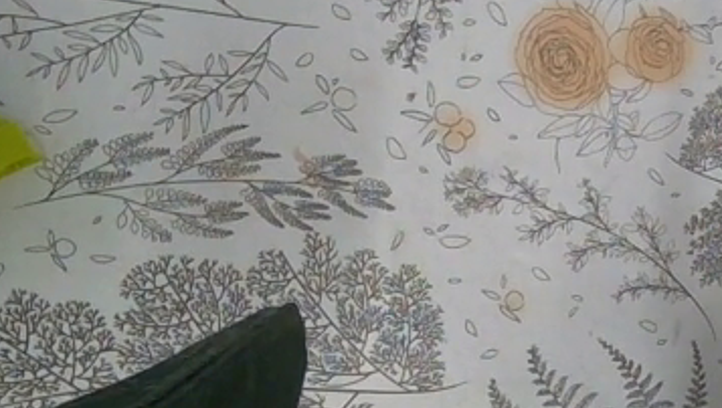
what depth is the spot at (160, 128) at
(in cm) 29.2 centimeters
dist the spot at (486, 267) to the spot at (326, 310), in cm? 5.9 centimeters
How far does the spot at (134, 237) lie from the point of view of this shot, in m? 0.290 meters
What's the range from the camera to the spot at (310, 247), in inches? 11.9 inches
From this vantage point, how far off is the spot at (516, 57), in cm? 31.7 centimeters
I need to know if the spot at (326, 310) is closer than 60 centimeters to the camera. yep
